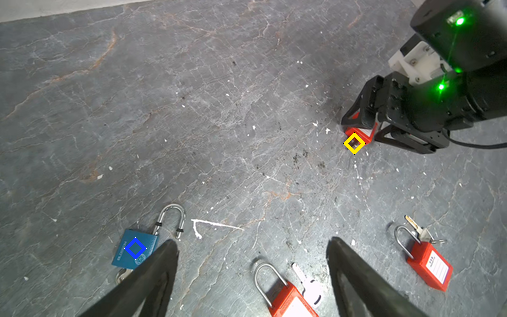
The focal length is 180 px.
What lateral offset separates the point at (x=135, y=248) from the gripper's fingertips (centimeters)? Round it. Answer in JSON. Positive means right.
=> {"right_cm": -13}
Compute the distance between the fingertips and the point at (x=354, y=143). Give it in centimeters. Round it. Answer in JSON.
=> {"result_cm": 29}
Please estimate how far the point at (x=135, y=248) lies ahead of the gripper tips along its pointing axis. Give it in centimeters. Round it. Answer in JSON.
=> {"result_cm": 7}
